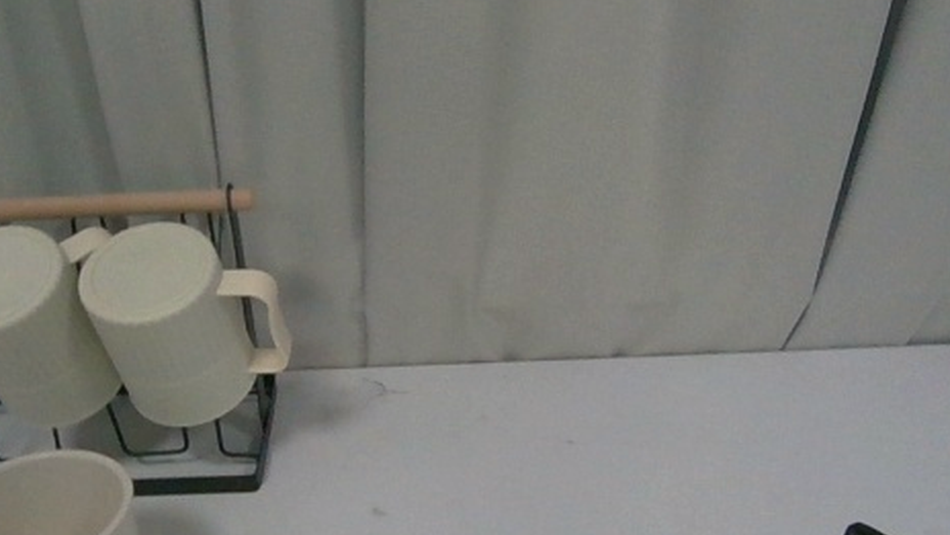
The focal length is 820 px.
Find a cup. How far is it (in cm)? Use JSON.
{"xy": [160, 300], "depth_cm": 42.5}
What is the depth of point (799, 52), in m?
0.519
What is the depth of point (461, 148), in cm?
53.4
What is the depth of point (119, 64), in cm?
48.3
